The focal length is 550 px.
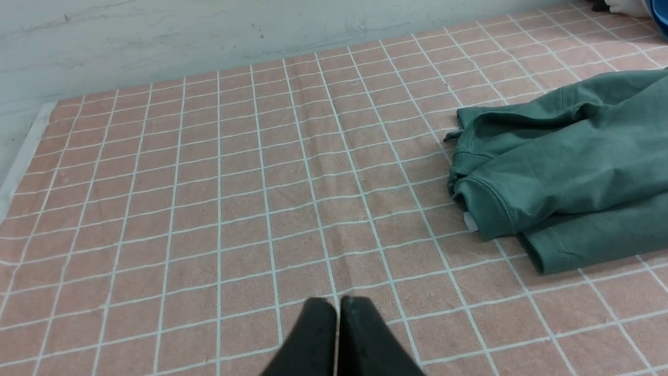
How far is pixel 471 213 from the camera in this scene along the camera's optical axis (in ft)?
1.503

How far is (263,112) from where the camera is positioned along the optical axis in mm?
686

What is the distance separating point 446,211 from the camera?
1.642 ft

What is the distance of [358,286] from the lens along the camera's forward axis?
0.444 metres

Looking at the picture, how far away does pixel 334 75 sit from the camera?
0.741 metres

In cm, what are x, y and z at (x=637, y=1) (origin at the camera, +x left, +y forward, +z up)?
(-39.1, 72.3, 24.0)

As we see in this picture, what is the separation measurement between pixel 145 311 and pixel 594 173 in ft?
1.277

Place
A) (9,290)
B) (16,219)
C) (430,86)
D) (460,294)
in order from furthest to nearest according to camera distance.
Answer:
1. (430,86)
2. (16,219)
3. (9,290)
4. (460,294)

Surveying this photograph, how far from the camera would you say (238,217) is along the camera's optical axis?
0.532 m

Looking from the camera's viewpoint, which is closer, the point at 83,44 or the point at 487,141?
the point at 487,141

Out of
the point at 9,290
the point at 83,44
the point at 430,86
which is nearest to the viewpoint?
the point at 9,290

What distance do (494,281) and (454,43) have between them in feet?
1.424

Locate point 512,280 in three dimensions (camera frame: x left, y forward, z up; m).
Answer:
(-0.138, 0.428, -0.071)

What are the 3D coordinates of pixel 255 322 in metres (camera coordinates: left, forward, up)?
(0.062, 0.429, -0.105)

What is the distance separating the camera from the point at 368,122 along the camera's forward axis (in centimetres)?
63.7

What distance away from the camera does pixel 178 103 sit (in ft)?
2.405

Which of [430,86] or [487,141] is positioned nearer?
[487,141]

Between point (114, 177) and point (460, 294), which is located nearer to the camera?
point (460, 294)

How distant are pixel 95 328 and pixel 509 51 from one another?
588 millimetres

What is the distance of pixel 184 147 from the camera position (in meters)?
0.645

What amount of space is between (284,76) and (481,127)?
31.8 cm

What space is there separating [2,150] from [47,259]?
282 millimetres

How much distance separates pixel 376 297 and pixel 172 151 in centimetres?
33.1
